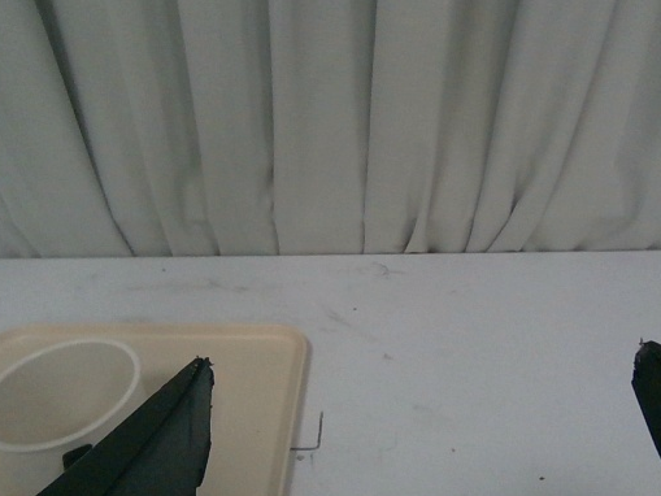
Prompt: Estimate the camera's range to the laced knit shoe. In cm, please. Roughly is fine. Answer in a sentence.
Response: I can't tell, because I don't see any laced knit shoe.

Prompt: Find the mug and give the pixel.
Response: (55, 391)

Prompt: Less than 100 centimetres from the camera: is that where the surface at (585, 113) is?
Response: yep

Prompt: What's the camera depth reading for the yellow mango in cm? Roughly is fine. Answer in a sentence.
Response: I don't see any yellow mango in this image.

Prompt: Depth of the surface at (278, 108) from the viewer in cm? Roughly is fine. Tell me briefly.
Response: Roughly 49 centimetres from the viewpoint.

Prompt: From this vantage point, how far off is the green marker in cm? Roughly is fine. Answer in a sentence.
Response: This photo doesn't show any green marker.

